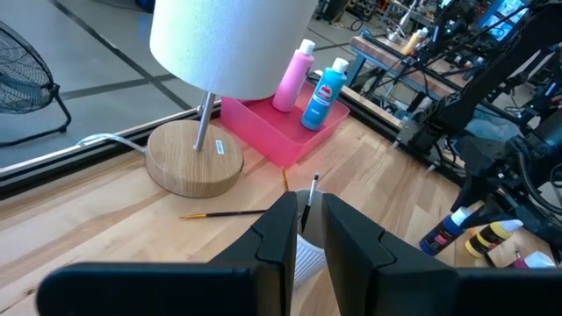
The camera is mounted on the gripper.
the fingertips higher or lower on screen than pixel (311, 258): higher
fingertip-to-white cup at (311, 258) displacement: 0.02 metres right, 0.13 metres down, 0.13 metres forward
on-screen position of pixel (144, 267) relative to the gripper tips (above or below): below
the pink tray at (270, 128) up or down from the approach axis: down
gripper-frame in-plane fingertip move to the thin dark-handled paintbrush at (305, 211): 0.02 metres right, 0.11 metres down
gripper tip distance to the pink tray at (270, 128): 0.39 metres
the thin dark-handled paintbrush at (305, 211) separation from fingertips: 0.22 metres
